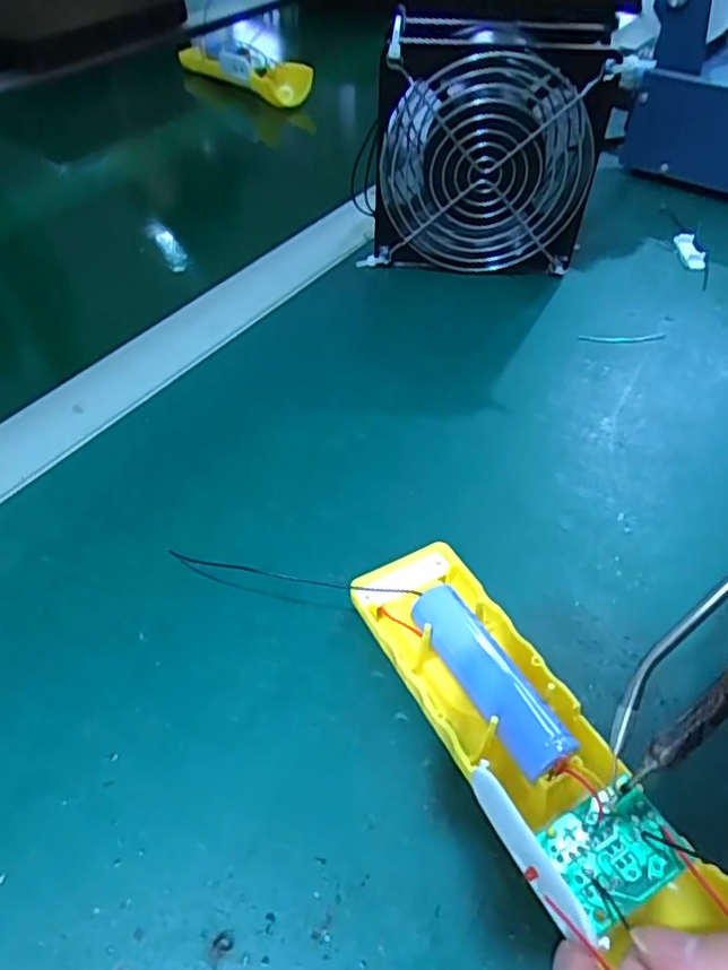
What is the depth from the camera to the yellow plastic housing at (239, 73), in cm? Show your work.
Edges: (178, 57), (312, 89)
Physical size across the line of sight ≈ 13.0 cm
Size in pixels = √((312 − 178)² + (89 − 57)²) = 138 px
Focal length ≈ 650 px
Depth = focal length × physical size ÷ size in pixels = 650 × 13.0 ÷ 138 = 61.2 cm
